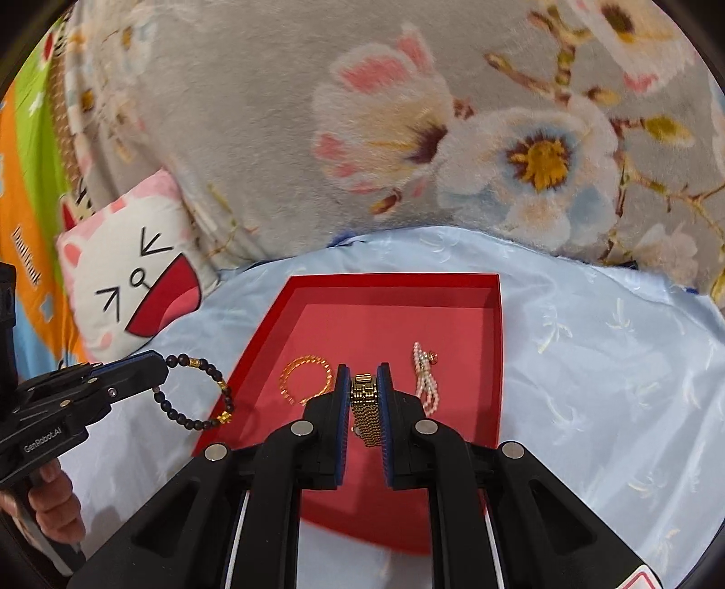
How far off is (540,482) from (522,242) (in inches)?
12.34

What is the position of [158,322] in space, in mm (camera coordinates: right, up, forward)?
(-396, -35, 433)

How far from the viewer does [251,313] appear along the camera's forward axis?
0.40 metres

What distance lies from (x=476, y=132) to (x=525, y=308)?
7.27 inches

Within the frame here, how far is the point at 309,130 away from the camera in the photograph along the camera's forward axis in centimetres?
28.1

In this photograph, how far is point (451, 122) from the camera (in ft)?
0.74

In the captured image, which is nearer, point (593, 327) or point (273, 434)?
point (273, 434)

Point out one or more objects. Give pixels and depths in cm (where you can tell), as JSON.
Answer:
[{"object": "thin gold chain bracelet", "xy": [306, 378]}, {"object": "shallow red cardboard tray", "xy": [496, 362]}, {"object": "grey floral plush blanket", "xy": [254, 113], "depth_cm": 27.6}, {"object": "pale blue satin bedspread", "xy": [611, 384]}, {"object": "gold mesh-band watch", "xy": [364, 407]}]

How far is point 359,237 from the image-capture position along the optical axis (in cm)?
38.5

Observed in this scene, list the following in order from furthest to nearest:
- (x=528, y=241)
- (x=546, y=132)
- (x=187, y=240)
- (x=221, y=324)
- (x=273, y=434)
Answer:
(x=187, y=240)
(x=221, y=324)
(x=528, y=241)
(x=546, y=132)
(x=273, y=434)

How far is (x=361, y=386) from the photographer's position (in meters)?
0.12

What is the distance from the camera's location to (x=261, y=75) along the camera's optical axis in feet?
0.75

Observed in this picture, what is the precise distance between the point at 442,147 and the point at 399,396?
0.26 metres

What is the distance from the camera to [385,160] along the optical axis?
11.28 inches

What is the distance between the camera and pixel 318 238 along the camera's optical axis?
1.443 ft

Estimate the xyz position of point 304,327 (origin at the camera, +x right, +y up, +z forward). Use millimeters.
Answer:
(-73, -28, 339)

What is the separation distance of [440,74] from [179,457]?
48.5cm

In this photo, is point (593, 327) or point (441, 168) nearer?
point (593, 327)
